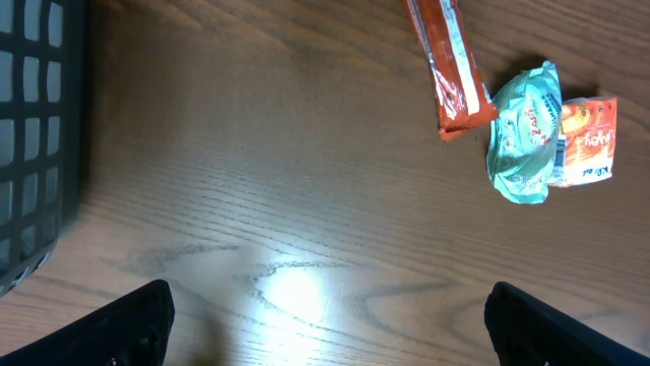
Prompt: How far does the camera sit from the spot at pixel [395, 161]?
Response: 30.8 centimeters

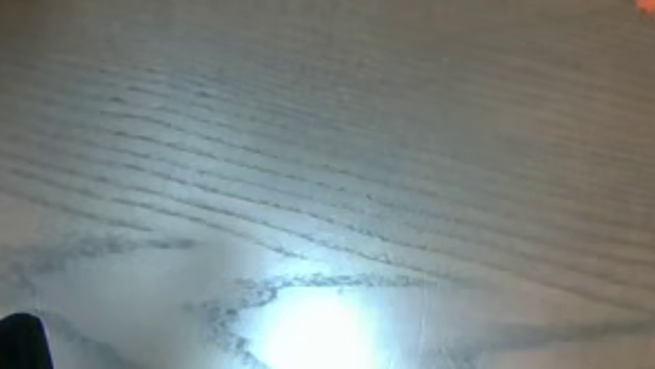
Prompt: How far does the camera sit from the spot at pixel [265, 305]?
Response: 33.4 centimeters

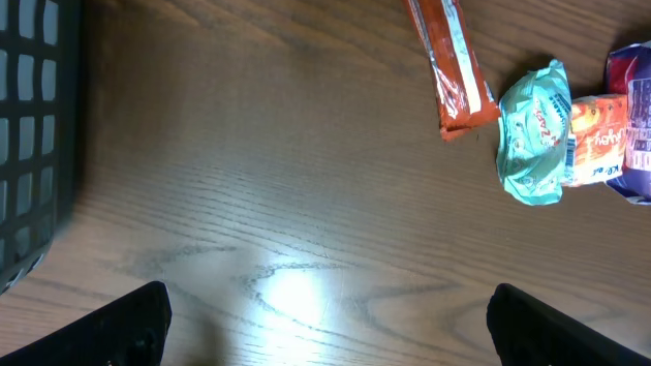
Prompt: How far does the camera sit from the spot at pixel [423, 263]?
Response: 33.0 centimeters

